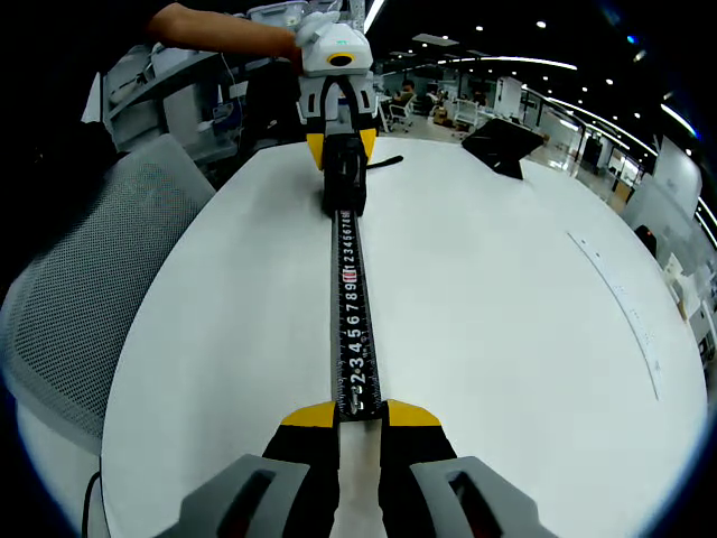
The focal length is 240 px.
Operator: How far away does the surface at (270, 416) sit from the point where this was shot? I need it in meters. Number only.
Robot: 0.123
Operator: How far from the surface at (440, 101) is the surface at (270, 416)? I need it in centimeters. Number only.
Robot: 581.4
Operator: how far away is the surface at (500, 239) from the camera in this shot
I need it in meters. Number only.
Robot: 0.243
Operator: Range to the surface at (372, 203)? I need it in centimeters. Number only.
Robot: 28.5
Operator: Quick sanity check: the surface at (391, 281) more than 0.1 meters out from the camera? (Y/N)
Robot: Y
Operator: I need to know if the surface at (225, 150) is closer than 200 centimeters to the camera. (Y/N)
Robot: Y
